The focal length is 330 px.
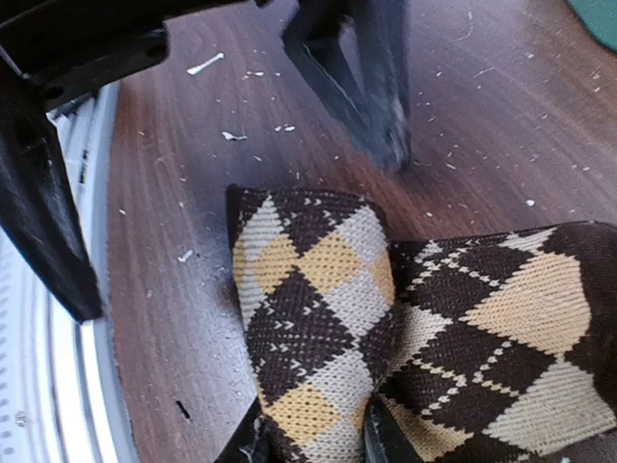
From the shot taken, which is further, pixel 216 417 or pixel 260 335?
pixel 216 417

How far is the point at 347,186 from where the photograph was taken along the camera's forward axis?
0.142 metres

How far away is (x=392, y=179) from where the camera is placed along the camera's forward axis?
0.138 m

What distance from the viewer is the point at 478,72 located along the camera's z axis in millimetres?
158

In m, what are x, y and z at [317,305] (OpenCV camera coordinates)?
(0.001, 0.018, 0.076)

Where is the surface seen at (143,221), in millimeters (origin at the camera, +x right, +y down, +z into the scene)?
(-94, -4, 165)

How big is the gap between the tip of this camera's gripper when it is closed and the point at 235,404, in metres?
0.037

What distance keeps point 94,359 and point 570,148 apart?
258 millimetres

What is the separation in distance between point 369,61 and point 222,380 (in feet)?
0.401

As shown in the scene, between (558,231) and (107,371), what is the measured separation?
0.197m

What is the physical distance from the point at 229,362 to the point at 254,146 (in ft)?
0.354

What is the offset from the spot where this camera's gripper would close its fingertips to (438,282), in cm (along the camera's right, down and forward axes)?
(3.7, -3.9, 0.3)

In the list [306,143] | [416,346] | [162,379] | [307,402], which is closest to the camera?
[307,402]

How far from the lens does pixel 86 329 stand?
0.140 m

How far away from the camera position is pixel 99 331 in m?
0.138

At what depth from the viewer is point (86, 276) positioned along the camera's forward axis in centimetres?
6.8

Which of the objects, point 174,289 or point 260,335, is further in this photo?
point 174,289

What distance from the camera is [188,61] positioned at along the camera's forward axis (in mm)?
242

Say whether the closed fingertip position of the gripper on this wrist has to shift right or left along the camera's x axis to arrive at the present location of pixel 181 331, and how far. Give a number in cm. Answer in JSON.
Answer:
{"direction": "left", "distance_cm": 5.8}

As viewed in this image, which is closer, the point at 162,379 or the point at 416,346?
the point at 416,346

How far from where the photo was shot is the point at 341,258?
7.9 centimetres

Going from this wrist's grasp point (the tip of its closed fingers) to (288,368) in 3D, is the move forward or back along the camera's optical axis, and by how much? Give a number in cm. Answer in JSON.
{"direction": "back", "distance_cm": 2.1}

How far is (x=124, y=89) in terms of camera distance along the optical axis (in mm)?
256

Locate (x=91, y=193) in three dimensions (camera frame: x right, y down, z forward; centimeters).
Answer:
(-15.4, -2.5, 19.1)

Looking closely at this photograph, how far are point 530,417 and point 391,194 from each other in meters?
0.100

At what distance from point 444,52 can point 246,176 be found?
0.142 metres

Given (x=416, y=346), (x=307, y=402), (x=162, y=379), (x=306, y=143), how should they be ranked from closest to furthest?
1. (x=307, y=402)
2. (x=416, y=346)
3. (x=162, y=379)
4. (x=306, y=143)
